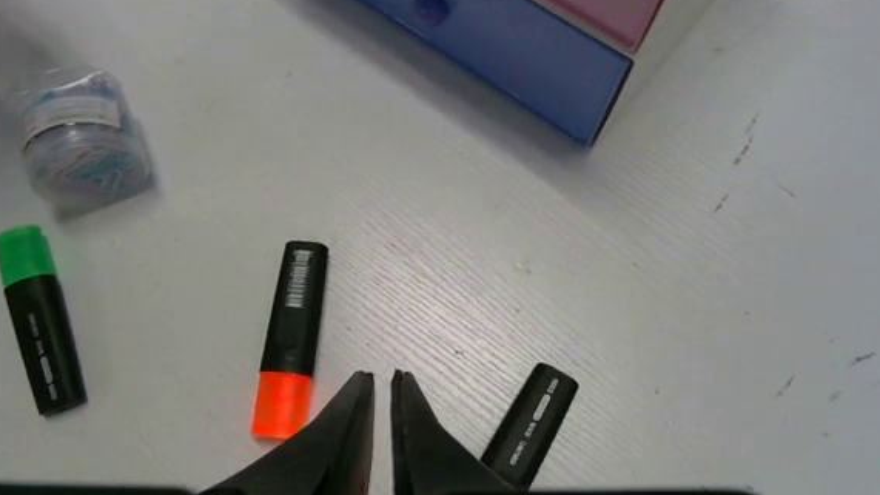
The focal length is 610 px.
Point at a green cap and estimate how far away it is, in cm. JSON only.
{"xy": [23, 247], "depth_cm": 32.7}
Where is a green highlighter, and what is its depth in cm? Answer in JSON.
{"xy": [33, 290], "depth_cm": 32.0}
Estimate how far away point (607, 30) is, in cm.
25.8
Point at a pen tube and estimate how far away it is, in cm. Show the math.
Pixel: (282, 401)
Edge pixels: (267, 337), (316, 344)
Size in pixels = √((316 - 267)² + (344 - 337)²) = 49 px
Real size ≈ 2.5 cm
Distance from the camera = focal length × real size / size in pixels = 610 × 2.5 / 49 = 31.1 cm
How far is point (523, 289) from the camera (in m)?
0.33
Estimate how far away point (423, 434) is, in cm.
10.5
